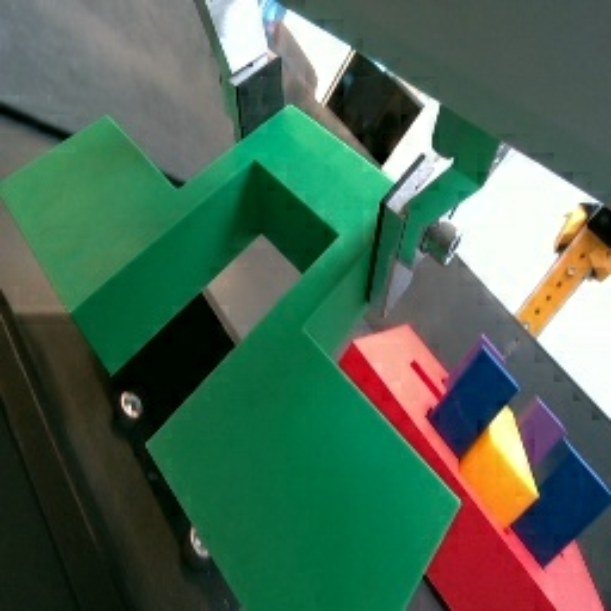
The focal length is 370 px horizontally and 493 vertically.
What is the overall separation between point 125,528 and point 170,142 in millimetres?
303

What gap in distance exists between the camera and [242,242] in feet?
0.492

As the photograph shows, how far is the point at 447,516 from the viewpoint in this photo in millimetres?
83

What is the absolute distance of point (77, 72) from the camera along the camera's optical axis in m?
0.278

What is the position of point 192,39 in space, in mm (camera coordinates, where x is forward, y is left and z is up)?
(399, 115, 215)

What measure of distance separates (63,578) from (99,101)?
27.4cm

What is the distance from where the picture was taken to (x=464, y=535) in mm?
234

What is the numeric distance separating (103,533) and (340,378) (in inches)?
3.48

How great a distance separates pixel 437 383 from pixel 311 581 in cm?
33.7

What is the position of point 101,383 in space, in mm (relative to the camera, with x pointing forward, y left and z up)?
(156, 83, -25)

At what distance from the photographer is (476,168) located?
0.096 m

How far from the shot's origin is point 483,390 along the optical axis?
26.0cm

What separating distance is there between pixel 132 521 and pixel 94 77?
0.888ft

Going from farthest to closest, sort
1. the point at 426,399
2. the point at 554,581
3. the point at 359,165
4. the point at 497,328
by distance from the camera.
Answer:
the point at 497,328
the point at 426,399
the point at 554,581
the point at 359,165

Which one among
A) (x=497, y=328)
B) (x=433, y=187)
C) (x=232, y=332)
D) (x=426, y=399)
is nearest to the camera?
(x=433, y=187)

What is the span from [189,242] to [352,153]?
65 millimetres

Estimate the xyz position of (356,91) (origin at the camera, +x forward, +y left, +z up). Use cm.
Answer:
(311.6, -48.7, 134.3)

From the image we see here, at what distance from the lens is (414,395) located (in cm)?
28.8

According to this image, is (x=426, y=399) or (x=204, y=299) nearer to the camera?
(x=204, y=299)

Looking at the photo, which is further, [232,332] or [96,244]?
[232,332]

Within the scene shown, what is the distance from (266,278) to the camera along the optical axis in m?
0.392

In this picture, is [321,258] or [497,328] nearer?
[321,258]

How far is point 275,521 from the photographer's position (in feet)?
0.265
